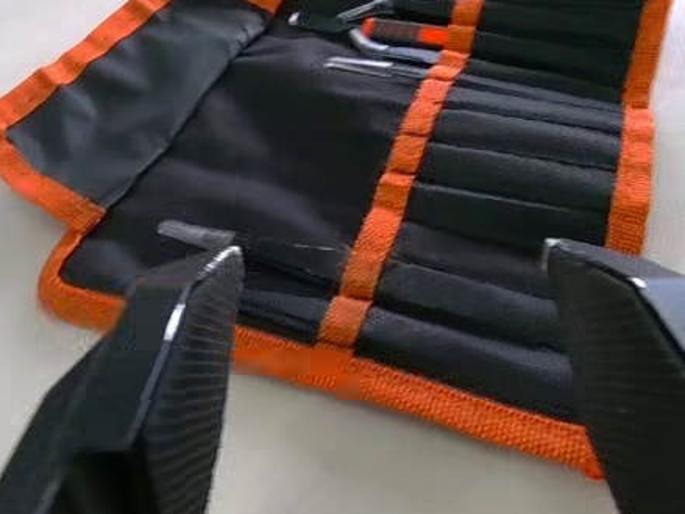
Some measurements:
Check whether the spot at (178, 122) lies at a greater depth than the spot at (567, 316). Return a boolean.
True
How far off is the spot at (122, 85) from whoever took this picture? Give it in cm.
21.6 centimeters.
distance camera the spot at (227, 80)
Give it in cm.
21.5 centimeters.
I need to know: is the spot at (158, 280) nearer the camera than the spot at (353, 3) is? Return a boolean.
True
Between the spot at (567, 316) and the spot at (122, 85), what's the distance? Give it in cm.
17.9 centimeters.
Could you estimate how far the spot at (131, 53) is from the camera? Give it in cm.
22.6 centimeters.
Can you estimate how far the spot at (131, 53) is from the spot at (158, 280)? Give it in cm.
17.4 centimeters.
